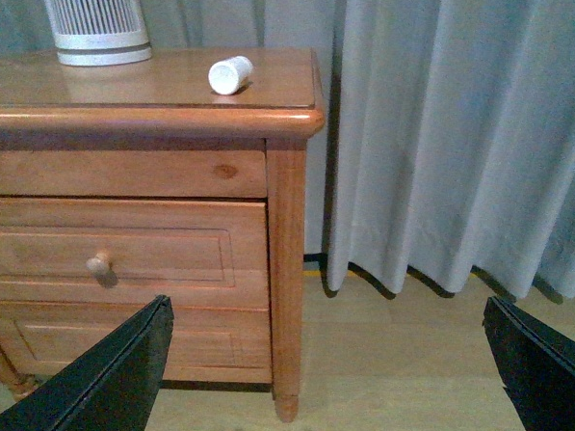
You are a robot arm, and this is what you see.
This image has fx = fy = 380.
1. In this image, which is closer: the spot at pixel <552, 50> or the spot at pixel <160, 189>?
spot at pixel <160, 189>
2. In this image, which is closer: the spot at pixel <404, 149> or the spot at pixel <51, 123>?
spot at pixel <51, 123>
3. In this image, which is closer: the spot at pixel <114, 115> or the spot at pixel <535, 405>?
spot at pixel <535, 405>
